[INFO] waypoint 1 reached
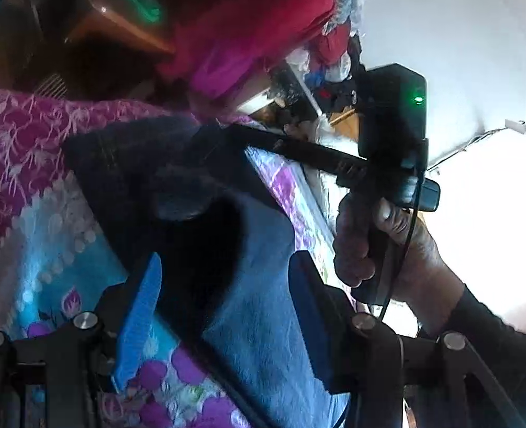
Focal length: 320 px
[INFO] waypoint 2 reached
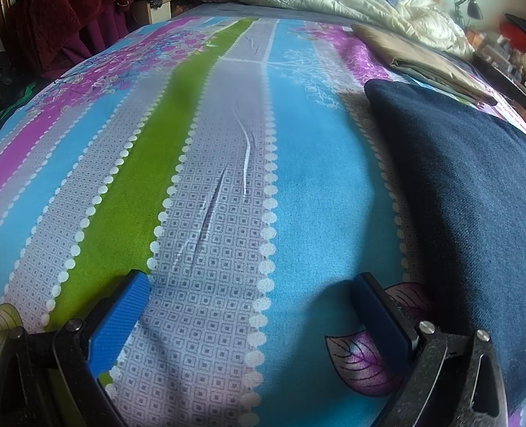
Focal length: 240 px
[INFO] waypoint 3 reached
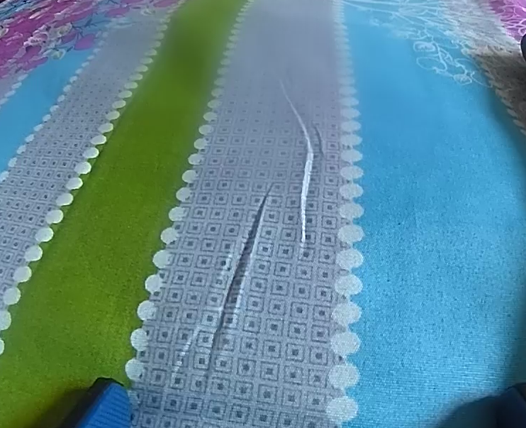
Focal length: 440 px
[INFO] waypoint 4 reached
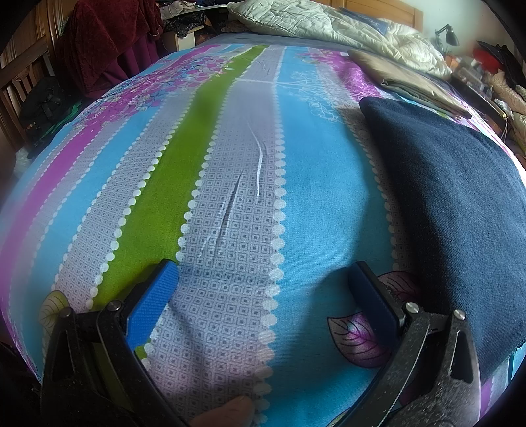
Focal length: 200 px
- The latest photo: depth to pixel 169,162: 15 cm
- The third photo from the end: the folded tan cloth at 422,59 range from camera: 31 cm
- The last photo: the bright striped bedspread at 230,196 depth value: 13 cm
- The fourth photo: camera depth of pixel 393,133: 13 cm
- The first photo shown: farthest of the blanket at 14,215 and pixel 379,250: Pixel 379,250
